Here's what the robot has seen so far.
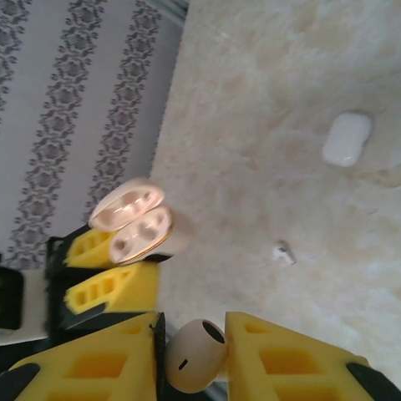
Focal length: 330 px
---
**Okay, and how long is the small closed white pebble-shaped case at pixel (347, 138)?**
At full length, the small closed white pebble-shaped case at pixel (347, 138) measures close to 2.4 in.

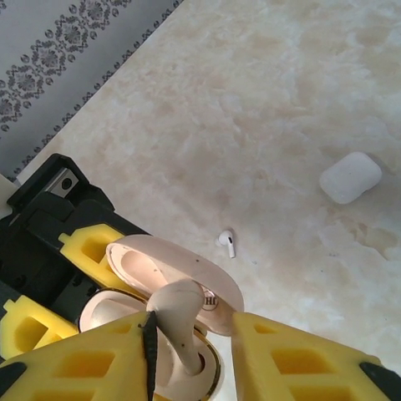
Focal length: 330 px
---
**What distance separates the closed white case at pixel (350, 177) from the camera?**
Looking through the camera, the closed white case at pixel (350, 177) is about 13.9 in away.

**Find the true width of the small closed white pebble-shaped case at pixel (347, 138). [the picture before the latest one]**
The small closed white pebble-shaped case at pixel (347, 138) measures 1.7 in across.

